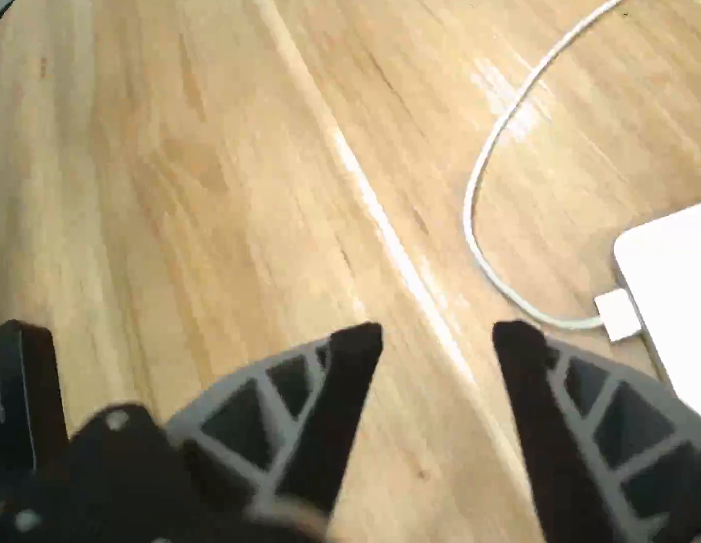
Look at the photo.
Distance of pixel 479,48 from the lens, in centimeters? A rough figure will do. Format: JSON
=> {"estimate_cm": 24}
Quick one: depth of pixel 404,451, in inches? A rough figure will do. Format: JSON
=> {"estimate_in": 8}
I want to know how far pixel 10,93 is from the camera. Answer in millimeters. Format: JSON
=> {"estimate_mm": 425}
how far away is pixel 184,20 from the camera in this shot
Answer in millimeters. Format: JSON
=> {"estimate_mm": 350}
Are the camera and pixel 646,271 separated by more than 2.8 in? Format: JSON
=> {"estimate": true}
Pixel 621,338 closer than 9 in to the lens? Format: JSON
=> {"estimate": true}
